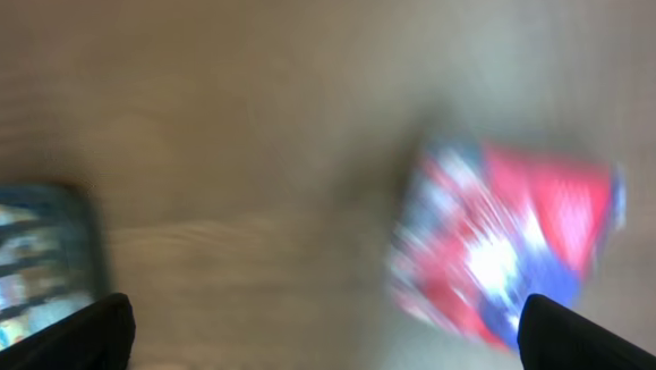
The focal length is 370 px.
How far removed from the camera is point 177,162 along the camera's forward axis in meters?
0.397

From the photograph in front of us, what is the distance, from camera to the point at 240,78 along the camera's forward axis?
1.200 feet

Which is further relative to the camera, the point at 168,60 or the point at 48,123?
the point at 48,123

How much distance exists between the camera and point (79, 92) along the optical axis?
42.6cm

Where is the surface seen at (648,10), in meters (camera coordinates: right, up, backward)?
(0.231, 0.125, -0.268)

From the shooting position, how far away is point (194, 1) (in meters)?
0.371

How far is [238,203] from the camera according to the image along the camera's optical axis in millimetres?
381

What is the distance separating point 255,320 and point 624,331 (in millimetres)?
330

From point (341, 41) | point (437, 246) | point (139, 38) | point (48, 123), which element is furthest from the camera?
point (48, 123)

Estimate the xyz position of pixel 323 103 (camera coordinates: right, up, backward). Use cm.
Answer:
(-0.4, 7.6, -34.5)

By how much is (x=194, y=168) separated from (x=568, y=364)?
37.6 centimetres

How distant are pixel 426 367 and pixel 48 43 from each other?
55.5 centimetres

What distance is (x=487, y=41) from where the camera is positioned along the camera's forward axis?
0.300 meters

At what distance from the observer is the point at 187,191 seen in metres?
0.397

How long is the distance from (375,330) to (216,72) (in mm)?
301

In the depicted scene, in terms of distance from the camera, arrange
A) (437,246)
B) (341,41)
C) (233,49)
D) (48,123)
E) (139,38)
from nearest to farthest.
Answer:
(437,246) < (341,41) < (233,49) < (139,38) < (48,123)

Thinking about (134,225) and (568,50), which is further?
(134,225)

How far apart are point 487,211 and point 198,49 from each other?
0.314 metres

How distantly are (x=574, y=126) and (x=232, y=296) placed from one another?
0.357 meters

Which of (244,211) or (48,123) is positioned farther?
(48,123)

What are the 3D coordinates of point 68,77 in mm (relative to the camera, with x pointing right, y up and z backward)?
(-310, 128, -428)

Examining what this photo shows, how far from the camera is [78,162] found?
1.437 ft

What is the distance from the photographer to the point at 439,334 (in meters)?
0.338
